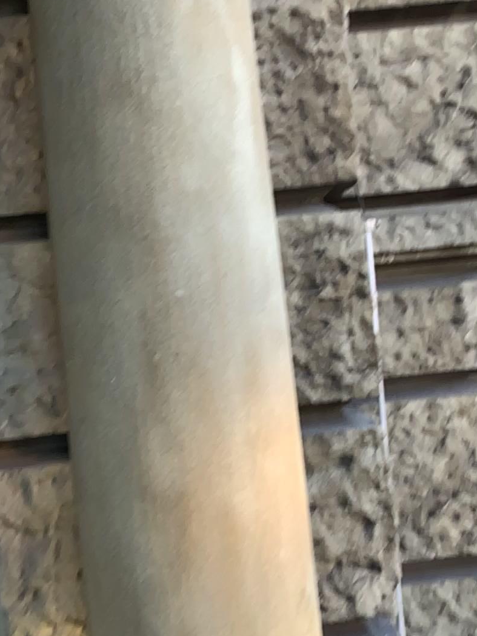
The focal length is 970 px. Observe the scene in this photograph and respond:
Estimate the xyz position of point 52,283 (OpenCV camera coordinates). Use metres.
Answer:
(-0.32, -0.06, 1.68)

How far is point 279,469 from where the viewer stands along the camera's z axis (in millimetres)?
1658

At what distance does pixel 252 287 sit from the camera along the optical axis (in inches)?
64.8

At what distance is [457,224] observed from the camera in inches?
104

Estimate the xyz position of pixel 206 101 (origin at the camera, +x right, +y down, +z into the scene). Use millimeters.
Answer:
(-52, -358, 1603)

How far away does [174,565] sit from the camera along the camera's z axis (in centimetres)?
158

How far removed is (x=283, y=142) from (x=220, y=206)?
2.22 feet

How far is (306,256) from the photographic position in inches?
86.2

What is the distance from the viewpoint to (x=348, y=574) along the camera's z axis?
228 cm

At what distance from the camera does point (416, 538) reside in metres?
2.69

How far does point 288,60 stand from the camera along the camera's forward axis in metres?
2.24

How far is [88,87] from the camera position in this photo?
159cm

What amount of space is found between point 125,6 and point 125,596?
97 cm

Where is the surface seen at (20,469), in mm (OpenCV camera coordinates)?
(-485, 338, 2192)
